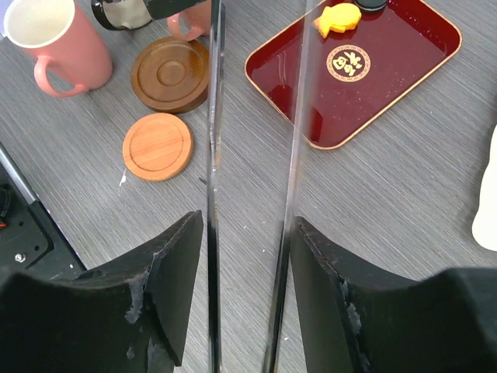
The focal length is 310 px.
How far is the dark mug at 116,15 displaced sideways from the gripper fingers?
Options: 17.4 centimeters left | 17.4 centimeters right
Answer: 17.4 centimeters left
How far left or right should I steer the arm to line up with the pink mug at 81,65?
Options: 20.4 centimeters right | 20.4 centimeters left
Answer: 20.4 centimeters left
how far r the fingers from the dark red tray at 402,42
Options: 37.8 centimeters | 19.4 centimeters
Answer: 37.8 centimeters
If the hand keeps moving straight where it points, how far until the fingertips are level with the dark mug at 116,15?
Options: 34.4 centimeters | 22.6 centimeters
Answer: 34.4 centimeters
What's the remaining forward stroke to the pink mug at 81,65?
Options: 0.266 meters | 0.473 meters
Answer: 0.266 meters
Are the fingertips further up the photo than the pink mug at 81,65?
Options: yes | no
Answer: no
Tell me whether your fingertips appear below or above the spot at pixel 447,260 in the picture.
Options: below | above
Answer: above
